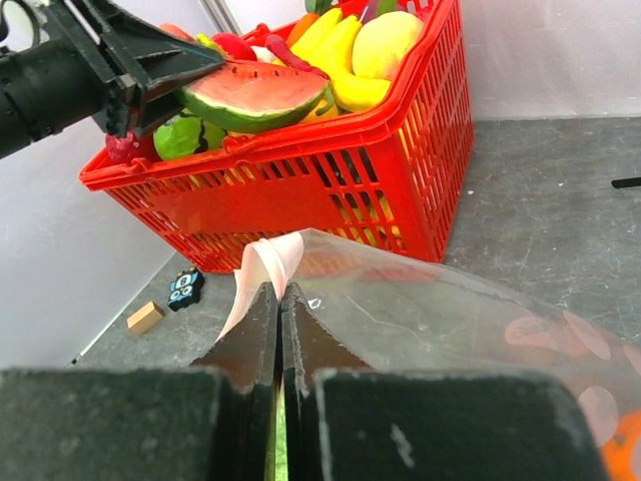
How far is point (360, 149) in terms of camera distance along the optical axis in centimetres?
35.2

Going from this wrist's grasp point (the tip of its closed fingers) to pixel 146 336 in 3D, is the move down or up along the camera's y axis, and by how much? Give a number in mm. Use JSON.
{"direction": "down", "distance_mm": 130}

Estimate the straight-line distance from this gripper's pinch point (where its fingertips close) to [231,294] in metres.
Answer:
0.498

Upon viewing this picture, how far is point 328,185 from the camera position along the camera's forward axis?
1.324 ft

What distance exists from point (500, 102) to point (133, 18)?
1.684 feet

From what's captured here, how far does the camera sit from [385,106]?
12.20 inches

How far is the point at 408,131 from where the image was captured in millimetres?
369

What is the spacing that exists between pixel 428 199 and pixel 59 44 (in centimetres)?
33.5

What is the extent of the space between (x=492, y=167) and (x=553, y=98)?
0.128m

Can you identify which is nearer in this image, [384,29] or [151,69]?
[151,69]

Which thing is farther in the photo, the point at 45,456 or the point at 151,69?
the point at 151,69

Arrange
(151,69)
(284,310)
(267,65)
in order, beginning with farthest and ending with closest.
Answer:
(267,65), (151,69), (284,310)

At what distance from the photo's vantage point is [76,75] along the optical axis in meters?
0.287

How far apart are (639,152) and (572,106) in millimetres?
122

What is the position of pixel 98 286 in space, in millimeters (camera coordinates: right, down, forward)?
(-409, 84, 765)

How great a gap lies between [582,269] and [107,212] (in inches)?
28.20

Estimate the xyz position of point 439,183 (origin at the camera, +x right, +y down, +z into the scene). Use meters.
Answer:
(0.122, -0.059, 0.462)

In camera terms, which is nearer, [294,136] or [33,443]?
[33,443]

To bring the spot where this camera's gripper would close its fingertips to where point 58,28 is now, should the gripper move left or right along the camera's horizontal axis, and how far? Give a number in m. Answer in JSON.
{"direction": "left", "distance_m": 0.166}

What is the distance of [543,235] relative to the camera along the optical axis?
1.557 ft

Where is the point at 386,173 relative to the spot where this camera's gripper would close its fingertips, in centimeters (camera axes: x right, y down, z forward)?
(6.7, -7.2, 21.5)

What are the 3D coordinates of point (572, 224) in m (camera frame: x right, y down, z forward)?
(0.261, -0.016, 0.471)

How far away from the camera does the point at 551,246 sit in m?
0.463

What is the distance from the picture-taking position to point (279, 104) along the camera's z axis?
13.52 inches

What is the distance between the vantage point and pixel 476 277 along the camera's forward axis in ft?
1.533

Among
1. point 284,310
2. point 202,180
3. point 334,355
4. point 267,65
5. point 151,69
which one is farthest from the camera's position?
point 202,180

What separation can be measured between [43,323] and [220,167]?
532mm
